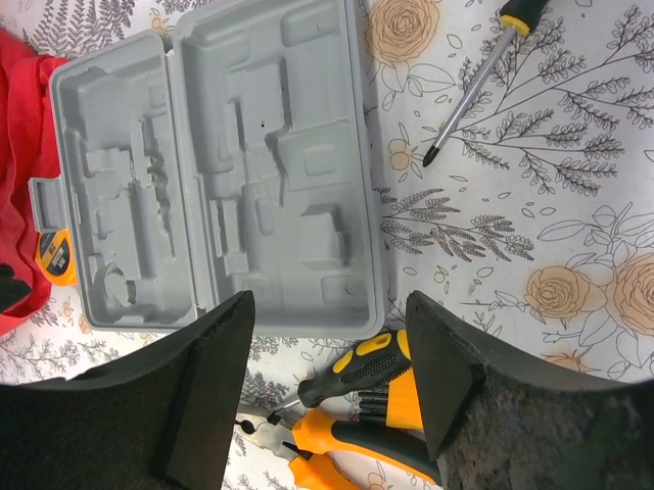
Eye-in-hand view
1. In three-dimensional space, how far apart are the spot at x=467, y=227 and the spot at x=591, y=80 (centimetres)?
8.5 cm.
2. In three-dimensional space, how far apart are the spot at x=590, y=146 and the spot at x=47, y=30 (centimetres)?
40.9 cm.
3. In three-dimensional space, how far apart are the spot at x=362, y=338 and the spot at x=550, y=49 (centimetres)?
17.0 cm.
4. depth from camera for the spot at x=590, y=146
Report lengths in centimetres.
18.2 cm.
5. The spot at x=47, y=30 — depth (centimetres)?
33.1 cm.
6. Taking 40 cm as the threshold, is the spot at x=467, y=227 beyond it from the camera? True or false?
False.
